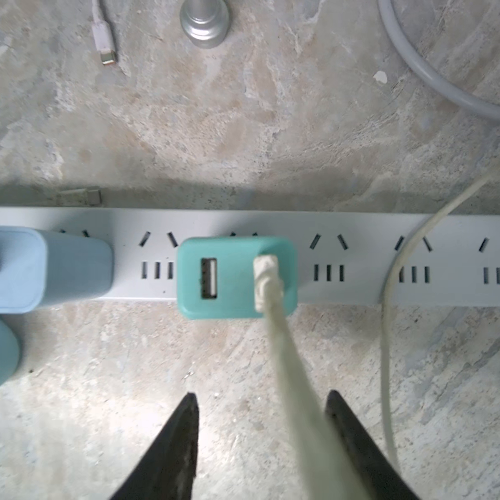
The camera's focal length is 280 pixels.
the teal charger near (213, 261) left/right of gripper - Left.
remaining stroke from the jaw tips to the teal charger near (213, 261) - 18 millimeters.
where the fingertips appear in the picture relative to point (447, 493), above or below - Above.
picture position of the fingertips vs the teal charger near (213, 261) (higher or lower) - Lower.
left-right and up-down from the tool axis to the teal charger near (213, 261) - Left by 14 millimeters and up by 42 millimeters.
